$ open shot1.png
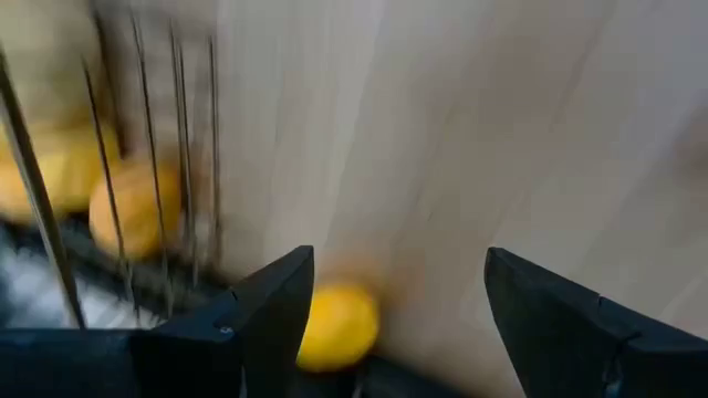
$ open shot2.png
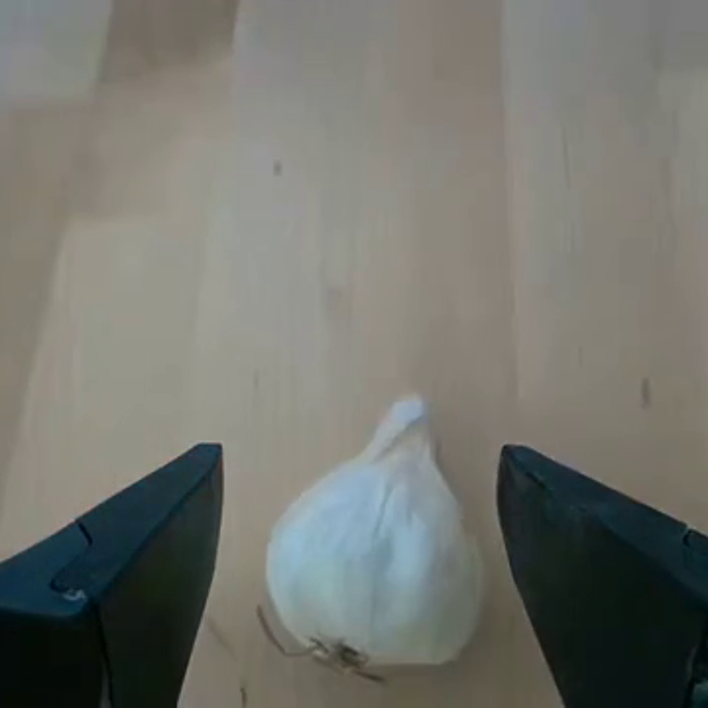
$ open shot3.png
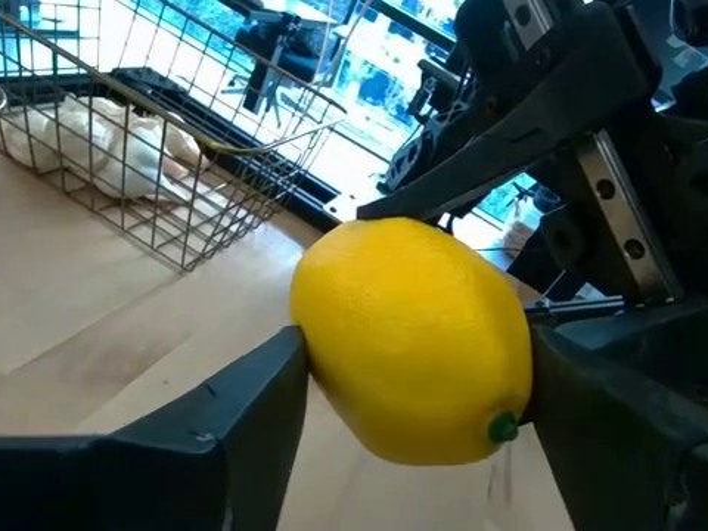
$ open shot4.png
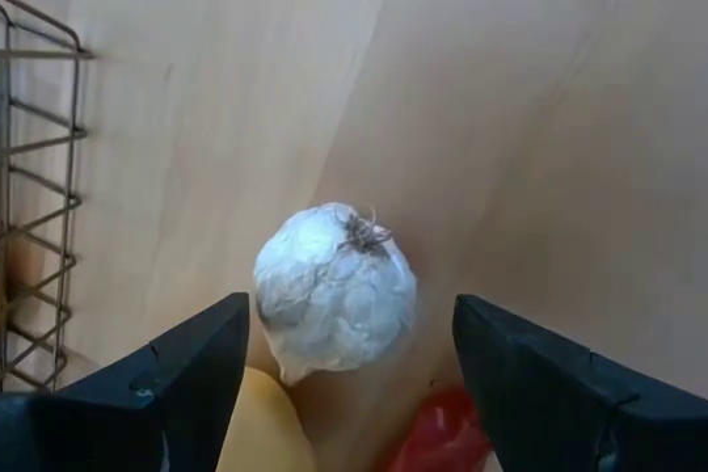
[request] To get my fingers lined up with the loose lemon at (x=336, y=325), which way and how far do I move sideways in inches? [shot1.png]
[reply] left by 1
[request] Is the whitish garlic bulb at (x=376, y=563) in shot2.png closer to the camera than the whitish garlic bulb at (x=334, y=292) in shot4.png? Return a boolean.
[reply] false
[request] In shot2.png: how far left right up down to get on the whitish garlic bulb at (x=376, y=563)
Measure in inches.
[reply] right by 0 / down by 1
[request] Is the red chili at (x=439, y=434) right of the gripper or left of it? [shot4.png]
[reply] right
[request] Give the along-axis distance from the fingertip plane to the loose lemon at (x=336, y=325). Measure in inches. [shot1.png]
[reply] 4
